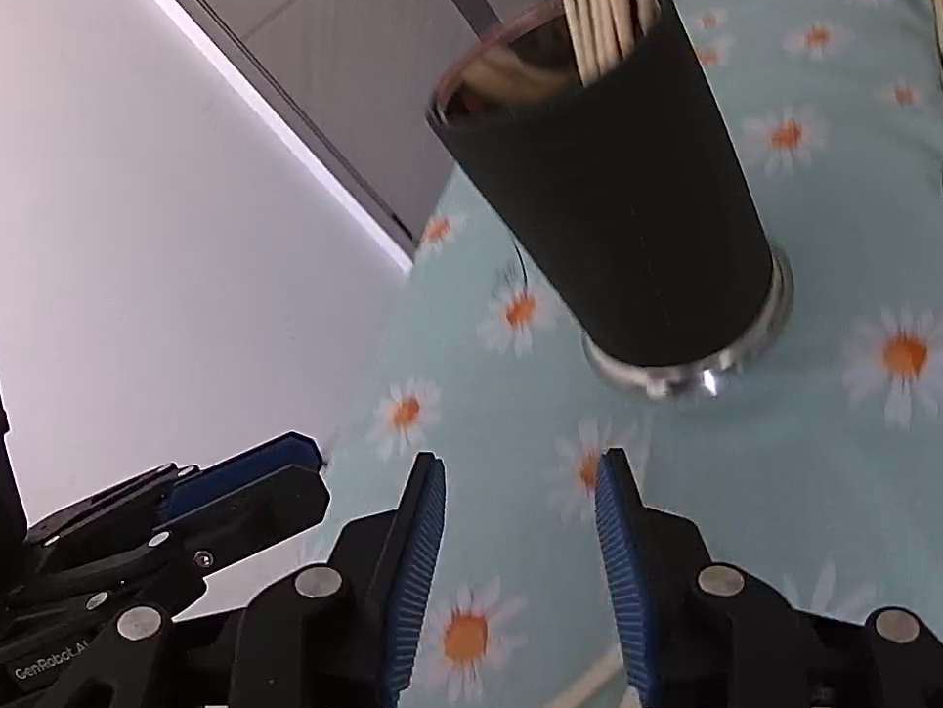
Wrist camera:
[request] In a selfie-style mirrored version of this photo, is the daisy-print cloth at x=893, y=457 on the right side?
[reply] no
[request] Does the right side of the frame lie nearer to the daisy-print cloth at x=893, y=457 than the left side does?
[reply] yes
